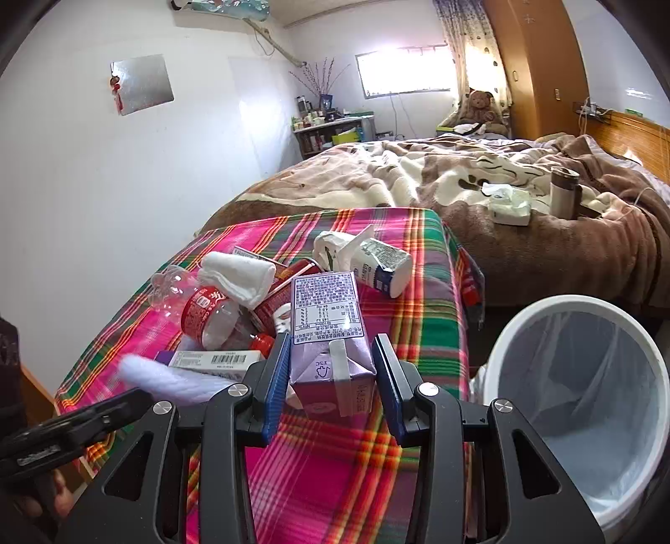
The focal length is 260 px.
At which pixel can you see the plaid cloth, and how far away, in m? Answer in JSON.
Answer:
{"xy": [335, 481], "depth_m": 0.129}

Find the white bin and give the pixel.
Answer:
(586, 402)

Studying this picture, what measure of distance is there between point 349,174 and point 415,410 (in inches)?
37.88

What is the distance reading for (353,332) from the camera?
4.42 inches

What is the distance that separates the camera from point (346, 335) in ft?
0.366

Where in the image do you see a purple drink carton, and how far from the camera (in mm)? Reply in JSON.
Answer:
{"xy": [331, 331], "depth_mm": 114}

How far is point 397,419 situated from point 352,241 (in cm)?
21.1

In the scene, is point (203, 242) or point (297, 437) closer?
point (297, 437)

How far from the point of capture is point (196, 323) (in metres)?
0.206

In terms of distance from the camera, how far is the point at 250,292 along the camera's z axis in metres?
0.224

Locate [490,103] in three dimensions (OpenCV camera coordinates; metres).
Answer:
(1.460, -1.576, 1.592)

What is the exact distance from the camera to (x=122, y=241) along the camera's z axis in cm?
98.5

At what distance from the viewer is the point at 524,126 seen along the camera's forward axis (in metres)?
1.364

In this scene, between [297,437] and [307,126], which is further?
[307,126]

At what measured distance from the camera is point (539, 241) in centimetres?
39.6

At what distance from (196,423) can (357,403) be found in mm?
76

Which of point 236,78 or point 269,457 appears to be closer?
point 269,457

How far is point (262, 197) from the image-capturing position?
771 millimetres

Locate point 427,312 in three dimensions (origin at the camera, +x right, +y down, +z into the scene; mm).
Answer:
(95, 34, 235)

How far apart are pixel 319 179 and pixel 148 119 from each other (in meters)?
1.104
